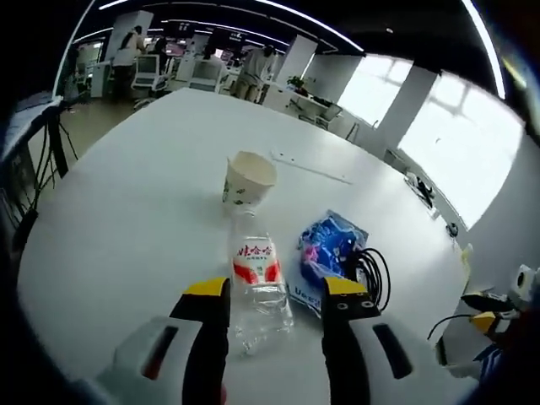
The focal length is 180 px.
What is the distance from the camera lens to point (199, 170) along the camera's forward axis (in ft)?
1.006

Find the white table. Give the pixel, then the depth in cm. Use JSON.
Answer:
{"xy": [126, 219], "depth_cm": 17.7}

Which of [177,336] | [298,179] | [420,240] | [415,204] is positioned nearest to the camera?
[177,336]

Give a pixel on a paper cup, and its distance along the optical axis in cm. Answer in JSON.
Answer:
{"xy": [245, 180], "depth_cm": 21.0}

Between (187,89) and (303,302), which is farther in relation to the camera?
(187,89)

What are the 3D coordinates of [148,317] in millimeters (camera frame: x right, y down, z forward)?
(-129, 118, 115)

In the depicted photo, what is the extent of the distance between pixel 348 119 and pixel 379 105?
752 mm

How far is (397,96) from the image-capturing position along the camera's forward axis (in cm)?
225.5

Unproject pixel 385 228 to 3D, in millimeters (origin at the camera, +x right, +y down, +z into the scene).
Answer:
(315, 79, 437)

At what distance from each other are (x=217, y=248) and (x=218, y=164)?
0.191m

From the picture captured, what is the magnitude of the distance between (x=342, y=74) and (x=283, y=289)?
545.9cm

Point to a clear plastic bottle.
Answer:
(256, 278)

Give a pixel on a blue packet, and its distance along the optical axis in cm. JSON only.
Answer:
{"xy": [327, 254], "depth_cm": 23.3}

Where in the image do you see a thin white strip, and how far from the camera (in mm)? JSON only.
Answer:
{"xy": [310, 168], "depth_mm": 499}

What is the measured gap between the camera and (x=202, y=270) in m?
0.184

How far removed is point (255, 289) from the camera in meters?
0.146

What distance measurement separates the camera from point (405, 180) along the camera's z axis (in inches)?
46.94

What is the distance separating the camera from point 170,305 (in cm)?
13.8

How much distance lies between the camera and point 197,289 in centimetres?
8.7

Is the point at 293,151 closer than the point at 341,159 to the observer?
Yes

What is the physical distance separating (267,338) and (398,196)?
885 mm

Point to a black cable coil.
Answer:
(372, 275)

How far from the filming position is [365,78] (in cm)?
305.7
